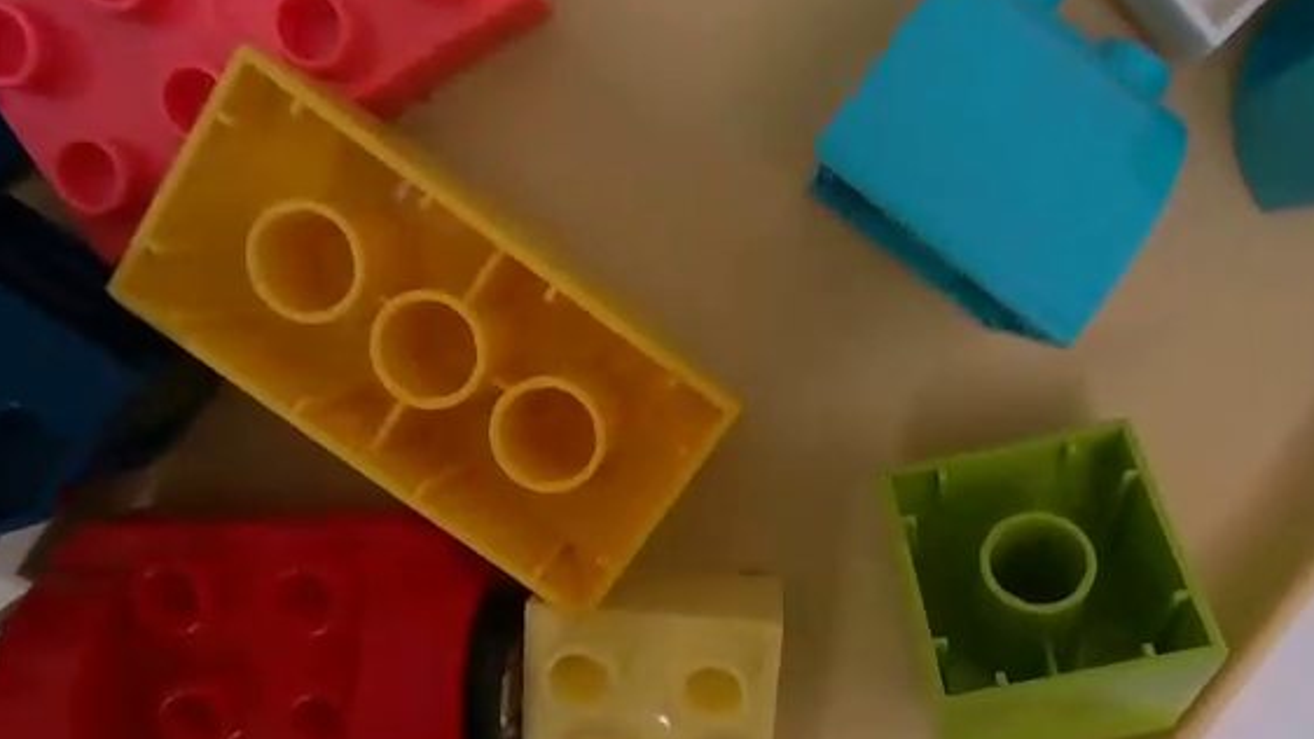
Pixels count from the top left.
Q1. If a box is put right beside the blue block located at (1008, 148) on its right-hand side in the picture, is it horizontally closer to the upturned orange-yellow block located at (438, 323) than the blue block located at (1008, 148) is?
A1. no

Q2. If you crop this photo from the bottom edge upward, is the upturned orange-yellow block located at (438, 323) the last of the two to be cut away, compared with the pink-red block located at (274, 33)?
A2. no

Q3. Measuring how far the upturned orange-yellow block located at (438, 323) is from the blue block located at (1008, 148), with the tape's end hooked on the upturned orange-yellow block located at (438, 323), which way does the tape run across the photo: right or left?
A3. right

